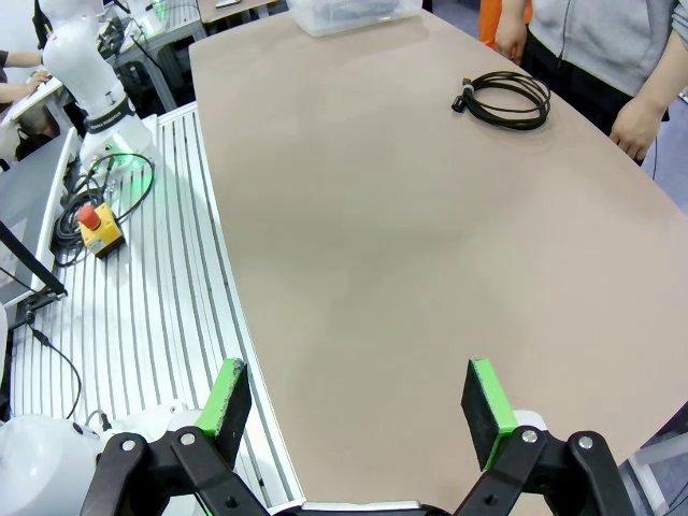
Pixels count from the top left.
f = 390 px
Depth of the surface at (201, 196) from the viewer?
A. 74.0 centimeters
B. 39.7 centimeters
A
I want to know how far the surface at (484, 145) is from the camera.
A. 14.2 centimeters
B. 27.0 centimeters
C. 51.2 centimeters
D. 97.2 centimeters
C
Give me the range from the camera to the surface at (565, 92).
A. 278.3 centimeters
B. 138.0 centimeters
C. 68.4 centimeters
C
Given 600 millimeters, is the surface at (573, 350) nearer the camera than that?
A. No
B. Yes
B
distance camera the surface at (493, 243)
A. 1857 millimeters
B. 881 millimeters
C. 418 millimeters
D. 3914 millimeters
C
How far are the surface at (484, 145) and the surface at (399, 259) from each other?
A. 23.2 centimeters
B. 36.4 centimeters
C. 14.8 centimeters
A
